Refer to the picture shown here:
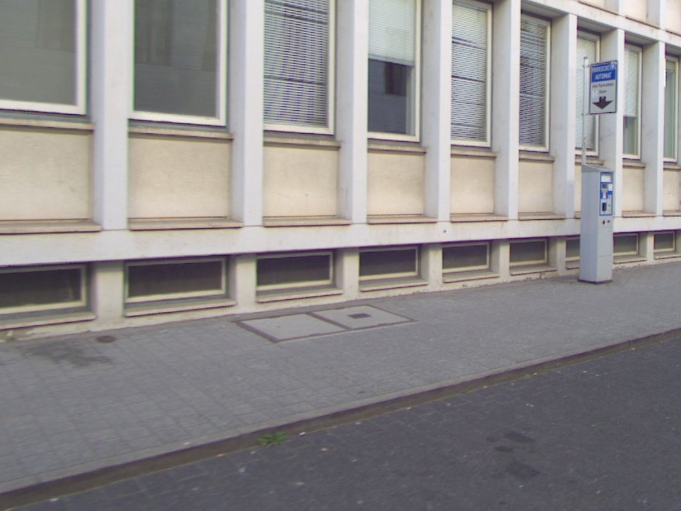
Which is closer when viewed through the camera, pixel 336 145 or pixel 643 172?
pixel 336 145

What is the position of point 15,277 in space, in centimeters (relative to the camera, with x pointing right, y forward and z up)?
(-271, 591, -16)

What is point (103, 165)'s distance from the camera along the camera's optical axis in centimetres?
591

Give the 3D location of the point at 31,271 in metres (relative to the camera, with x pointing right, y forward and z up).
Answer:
(-2.61, 5.95, -0.11)

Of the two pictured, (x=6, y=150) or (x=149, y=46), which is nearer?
(x=6, y=150)

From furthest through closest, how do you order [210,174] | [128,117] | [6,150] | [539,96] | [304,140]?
[539,96] > [304,140] > [210,174] > [128,117] > [6,150]

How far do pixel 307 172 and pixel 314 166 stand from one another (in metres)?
0.10

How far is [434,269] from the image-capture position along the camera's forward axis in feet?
27.1

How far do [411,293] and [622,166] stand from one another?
469 cm

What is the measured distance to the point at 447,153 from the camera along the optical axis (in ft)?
26.4

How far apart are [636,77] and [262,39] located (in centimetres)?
743

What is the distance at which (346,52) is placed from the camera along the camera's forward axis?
23.9 feet

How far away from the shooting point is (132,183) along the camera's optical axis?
6278 millimetres

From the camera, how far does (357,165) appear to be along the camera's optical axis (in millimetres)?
7321

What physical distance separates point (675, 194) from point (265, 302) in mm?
8534

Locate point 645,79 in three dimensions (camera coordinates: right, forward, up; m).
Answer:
(5.40, 10.80, 2.98)

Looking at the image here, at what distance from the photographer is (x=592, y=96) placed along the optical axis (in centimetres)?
905

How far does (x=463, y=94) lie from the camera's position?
855cm

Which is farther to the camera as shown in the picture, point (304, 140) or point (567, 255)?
point (567, 255)

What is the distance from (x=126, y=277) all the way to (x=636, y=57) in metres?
9.15

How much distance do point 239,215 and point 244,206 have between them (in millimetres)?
139

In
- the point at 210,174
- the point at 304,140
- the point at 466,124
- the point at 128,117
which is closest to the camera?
the point at 128,117

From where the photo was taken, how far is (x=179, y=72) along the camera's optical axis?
6.56 m
